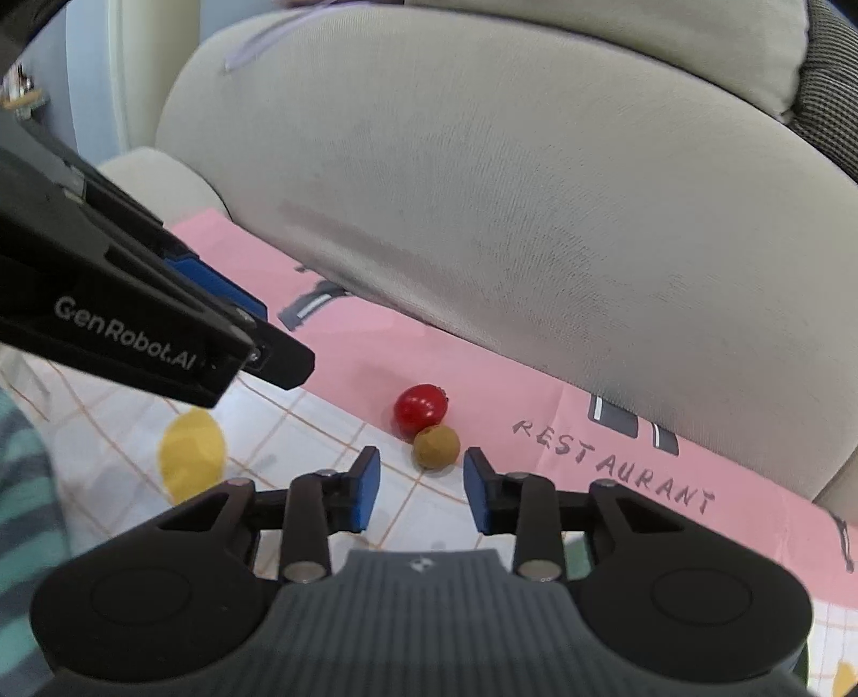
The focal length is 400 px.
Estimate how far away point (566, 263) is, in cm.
28.2
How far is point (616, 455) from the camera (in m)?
0.25
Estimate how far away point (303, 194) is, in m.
0.35
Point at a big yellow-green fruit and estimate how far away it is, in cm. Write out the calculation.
Position in the image: (436, 444)
Edges: (413, 451), (459, 443)
Span in the image = √((459 − 413)² + (451 − 443)²) = 47 px
Physical span ≈ 2.7 cm
Depth = focal length × physical span ÷ span in the image = 400 × 2.7 ÷ 47 = 23.0 cm
